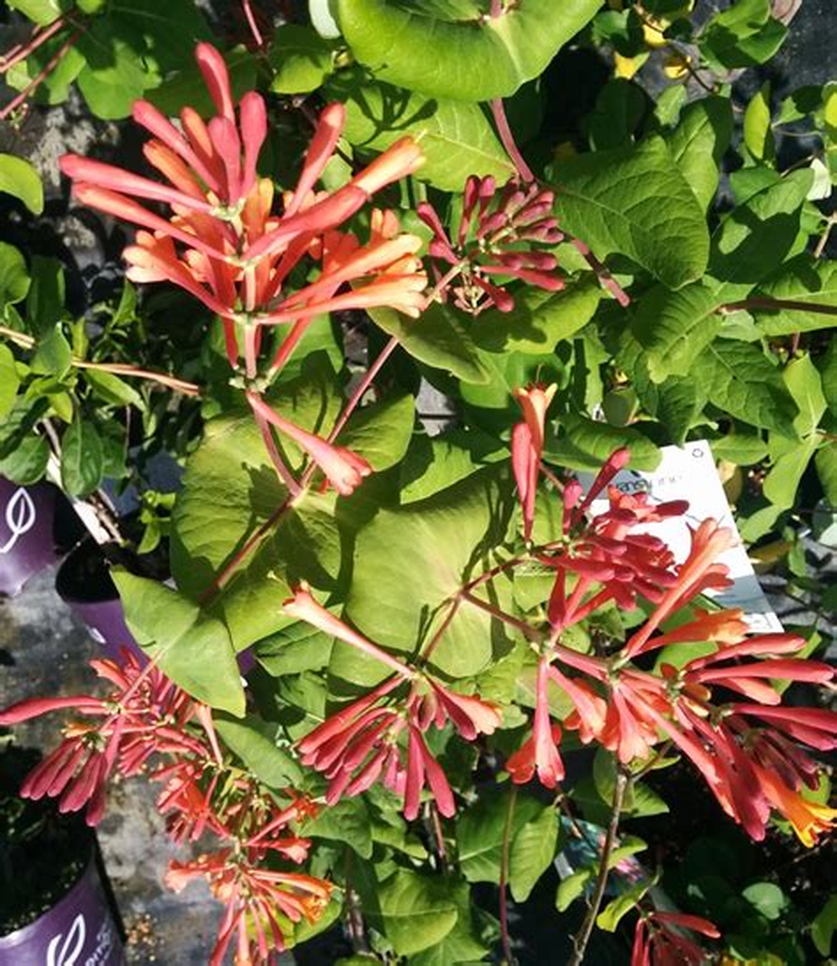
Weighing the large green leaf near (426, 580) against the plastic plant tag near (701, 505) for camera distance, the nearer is the large green leaf.
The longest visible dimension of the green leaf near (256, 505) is 96 mm.
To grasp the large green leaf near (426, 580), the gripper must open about 56 mm.
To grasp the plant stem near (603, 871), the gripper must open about 3 mm.
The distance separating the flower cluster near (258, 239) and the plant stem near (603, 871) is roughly 256 mm.
